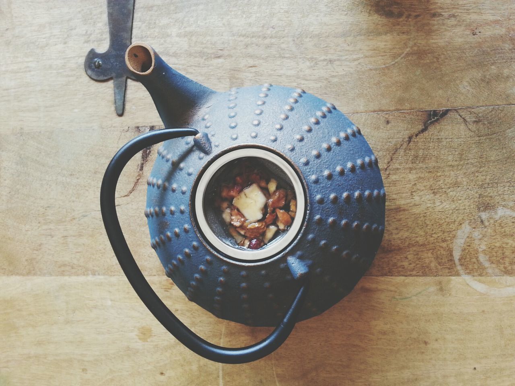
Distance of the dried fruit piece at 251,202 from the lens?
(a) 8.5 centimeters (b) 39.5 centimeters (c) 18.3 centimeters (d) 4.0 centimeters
b

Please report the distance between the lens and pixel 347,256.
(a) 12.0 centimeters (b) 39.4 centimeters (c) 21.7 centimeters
b

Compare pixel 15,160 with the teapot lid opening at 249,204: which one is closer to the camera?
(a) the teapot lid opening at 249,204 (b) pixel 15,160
a

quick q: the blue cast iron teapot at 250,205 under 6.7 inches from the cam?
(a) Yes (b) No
b

